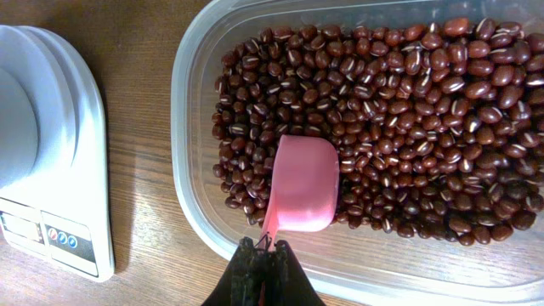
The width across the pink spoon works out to 2.9 cm.
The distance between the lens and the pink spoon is 11.5 cm.
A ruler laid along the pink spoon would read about 4.0 cm.
